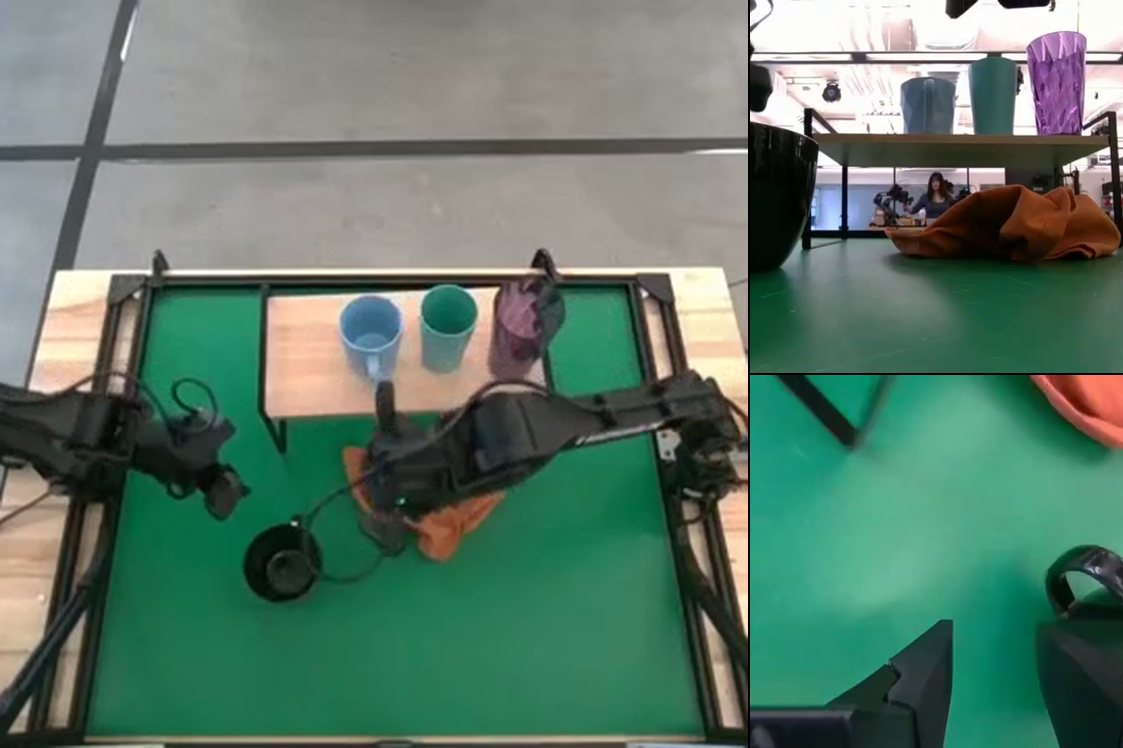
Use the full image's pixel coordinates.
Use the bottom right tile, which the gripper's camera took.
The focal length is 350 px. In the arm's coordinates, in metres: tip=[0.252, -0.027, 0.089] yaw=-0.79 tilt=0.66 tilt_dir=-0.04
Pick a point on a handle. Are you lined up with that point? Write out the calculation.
Handle: pixel (1096, 573)
Where the gripper would land if it went straight down: (897, 622)
Error right in the picture ~ 0.076 m
Error up in the picture ~ 0.024 m
Picture right, in the arm's axes = (cos(yaw), sin(yaw)) = (cos(-0.79), sin(-0.79)) = (0.704, -0.710)
Picture up, in the arm's axes = (-sin(yaw), cos(yaw)) = (0.710, 0.704)
Move = error right * picture right + error up * picture up = 0.076 * (0.704, -0.710) + 0.024 * (0.710, 0.704) = (0.071, -0.037) m
Target = tip + move = (0.252, -0.027) + (0.071, -0.037) = (0.323, -0.064) m
Length of the move = sqrt(0.071**2 + (-0.037)**2) = 0.080 m
Lined up (within 0.02 m)? 0.080 >= 0.02, so no
